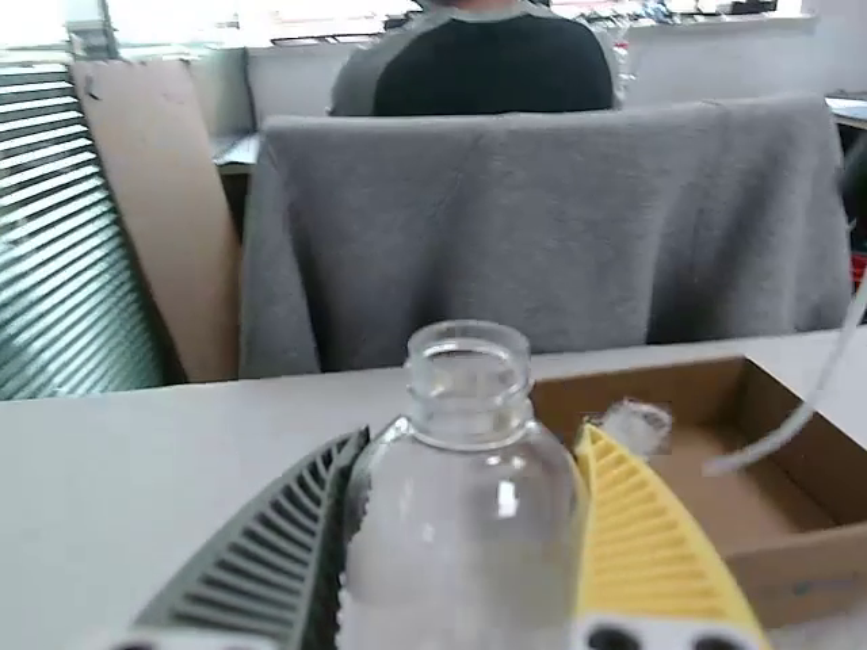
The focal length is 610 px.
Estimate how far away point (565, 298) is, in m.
0.492
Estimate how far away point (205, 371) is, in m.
1.137
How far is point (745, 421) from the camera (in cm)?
39.0
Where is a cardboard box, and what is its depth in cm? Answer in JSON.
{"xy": [718, 474], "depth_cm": 36.0}
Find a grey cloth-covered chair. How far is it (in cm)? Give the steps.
Pixel: (542, 230)
Endpoints: (244, 250), (839, 204)
Size in the image = √((839 - 244)² + (250 - 204)²) = 597 px
Actual size ≈ 49.5 cm
Depth = focal length × actual size / size in the image = 610 × 49.5 / 597 = 50.6 cm
